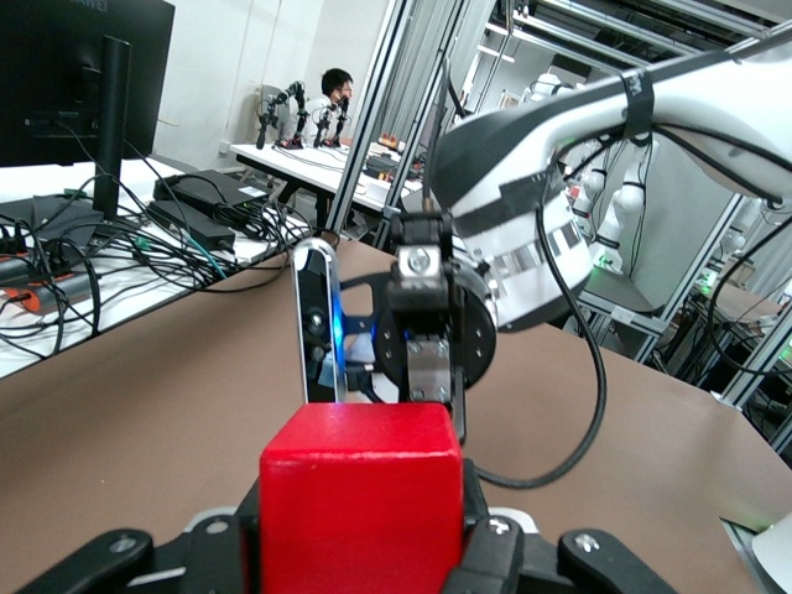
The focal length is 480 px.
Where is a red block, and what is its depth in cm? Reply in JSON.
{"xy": [361, 482], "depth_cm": 10.9}
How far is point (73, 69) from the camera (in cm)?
80.5
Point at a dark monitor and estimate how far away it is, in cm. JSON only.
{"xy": [83, 61], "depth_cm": 81.7}
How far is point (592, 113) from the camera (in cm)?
40.4
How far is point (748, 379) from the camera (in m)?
1.282
